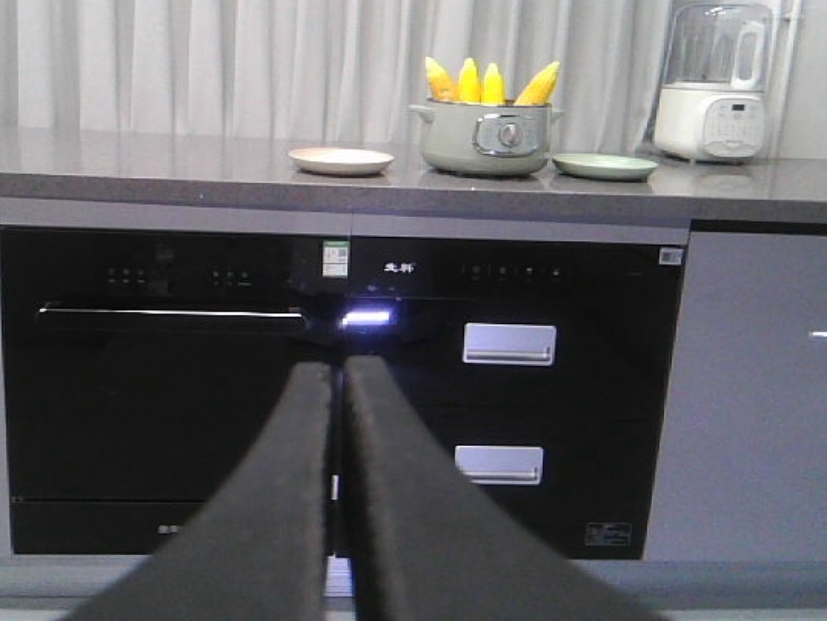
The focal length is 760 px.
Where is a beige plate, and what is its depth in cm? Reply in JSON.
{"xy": [338, 162], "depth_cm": 145.6}
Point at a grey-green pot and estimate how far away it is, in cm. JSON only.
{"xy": [483, 139], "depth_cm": 133.5}
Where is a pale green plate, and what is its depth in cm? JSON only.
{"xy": [604, 168], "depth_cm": 139.5}
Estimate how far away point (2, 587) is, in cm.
138.4
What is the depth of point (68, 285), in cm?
126.6
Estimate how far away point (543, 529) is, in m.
1.428
